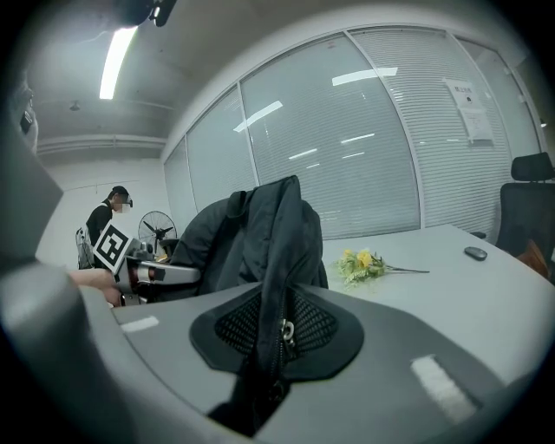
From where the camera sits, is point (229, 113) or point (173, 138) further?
point (173, 138)

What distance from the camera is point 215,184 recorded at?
127.8 cm

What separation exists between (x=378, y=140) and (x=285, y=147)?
605mm

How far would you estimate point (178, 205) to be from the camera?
5.950ft

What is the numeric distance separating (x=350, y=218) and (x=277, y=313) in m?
0.811

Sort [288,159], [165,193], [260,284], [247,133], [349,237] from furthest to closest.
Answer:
1. [165,193]
2. [247,133]
3. [288,159]
4. [349,237]
5. [260,284]

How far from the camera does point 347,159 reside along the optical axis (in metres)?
0.702

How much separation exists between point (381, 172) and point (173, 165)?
2.626m

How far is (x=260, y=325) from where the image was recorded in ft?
0.312

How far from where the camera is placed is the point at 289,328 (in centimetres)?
9.4

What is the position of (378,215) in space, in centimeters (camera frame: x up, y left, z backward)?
(2.4, -59.8, -67.9)

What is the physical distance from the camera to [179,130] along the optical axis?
147.7 centimetres

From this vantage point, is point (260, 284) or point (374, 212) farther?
point (374, 212)

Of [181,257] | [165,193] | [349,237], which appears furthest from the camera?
[165,193]

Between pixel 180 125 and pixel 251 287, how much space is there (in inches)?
98.18

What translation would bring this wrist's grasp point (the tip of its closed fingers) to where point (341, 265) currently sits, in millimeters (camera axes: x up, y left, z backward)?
(-105, -219, -302)

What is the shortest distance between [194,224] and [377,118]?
1.014 metres

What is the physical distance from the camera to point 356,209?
0.737 meters

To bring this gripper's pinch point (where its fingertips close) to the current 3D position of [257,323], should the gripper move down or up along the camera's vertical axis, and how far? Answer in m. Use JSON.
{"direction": "down", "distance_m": 0.037}

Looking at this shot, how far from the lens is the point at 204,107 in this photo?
1.157m

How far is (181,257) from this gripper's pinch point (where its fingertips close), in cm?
18.1

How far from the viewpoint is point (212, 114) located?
3.717ft

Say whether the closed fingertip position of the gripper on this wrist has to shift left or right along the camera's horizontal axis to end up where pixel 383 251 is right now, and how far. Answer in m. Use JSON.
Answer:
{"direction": "right", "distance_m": 0.484}

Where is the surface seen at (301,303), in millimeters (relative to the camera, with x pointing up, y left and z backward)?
(-63, -17, -88)

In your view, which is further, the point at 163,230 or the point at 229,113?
the point at 163,230

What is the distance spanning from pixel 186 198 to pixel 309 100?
73.77 inches

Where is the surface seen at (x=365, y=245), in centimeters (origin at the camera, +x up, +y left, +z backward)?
(-13.9, -45.3, -60.8)
